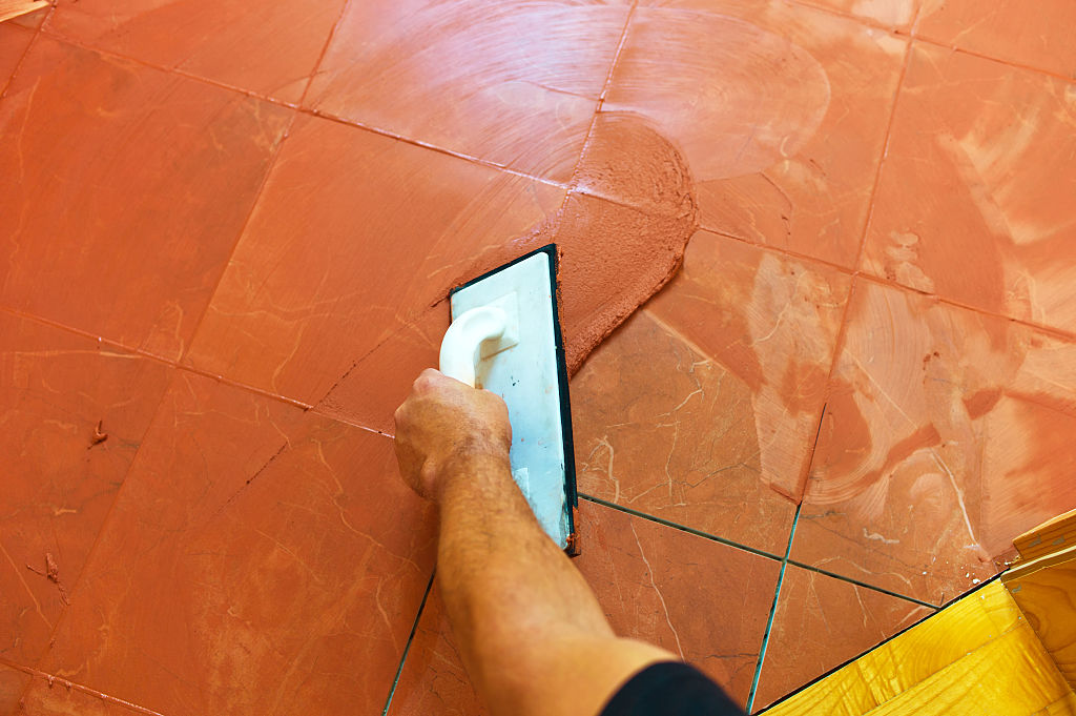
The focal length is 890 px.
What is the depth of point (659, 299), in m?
0.887
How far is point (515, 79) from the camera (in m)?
0.950
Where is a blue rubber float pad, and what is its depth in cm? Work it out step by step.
Pixel: (532, 385)
Edge pixels: (508, 264), (562, 548)
Span in pixels = √((562 - 508)² + (548 - 264)²) = 289 px
Real span ≈ 26.0 cm
Distance from the camera = focal length · real span / span in pixels = 890 · 26.0 / 289 = 80.1 cm
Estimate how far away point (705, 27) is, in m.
0.964
